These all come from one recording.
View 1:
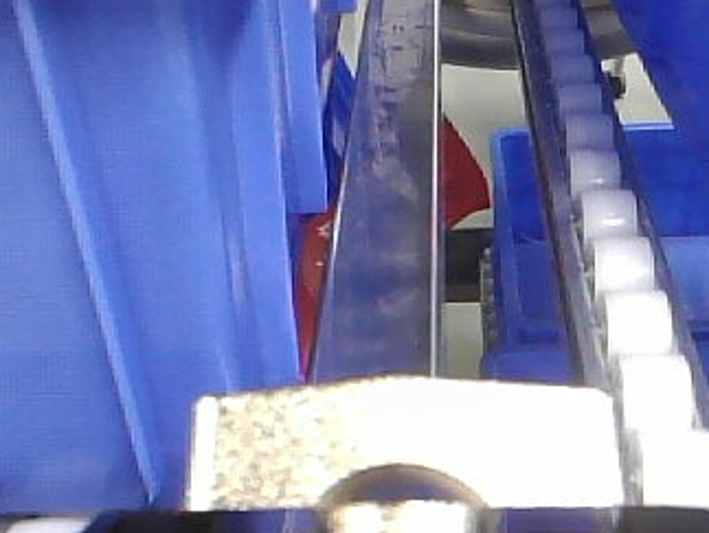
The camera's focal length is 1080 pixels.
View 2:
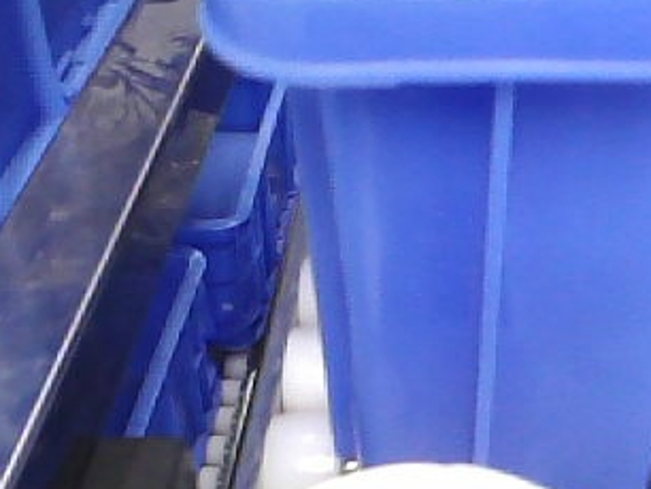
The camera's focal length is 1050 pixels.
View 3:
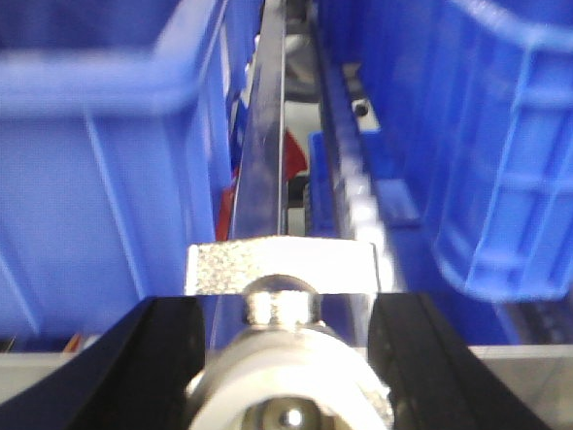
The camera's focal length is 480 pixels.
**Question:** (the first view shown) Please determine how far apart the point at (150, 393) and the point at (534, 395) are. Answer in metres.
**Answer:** about 0.170 m

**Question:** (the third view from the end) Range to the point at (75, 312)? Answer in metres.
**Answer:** about 0.249 m

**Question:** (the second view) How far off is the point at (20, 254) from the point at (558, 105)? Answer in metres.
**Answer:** about 0.216 m

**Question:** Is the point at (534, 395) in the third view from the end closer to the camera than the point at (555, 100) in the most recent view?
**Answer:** yes

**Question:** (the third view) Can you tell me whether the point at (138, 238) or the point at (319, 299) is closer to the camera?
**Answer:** the point at (319, 299)

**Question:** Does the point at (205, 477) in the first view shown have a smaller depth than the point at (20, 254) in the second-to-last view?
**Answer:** yes

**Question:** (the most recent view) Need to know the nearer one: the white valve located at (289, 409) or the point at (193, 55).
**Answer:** the white valve located at (289, 409)

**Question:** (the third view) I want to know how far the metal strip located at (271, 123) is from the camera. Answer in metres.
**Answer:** about 0.457 m

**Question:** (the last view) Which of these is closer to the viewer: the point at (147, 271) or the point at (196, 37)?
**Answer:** the point at (196, 37)

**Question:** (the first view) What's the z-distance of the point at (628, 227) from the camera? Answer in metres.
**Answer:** about 0.406 m

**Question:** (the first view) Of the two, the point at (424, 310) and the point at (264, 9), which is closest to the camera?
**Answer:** the point at (264, 9)

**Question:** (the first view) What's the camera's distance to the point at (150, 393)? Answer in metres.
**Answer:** about 0.264 m

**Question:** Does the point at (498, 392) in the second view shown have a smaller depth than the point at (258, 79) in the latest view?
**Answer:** yes

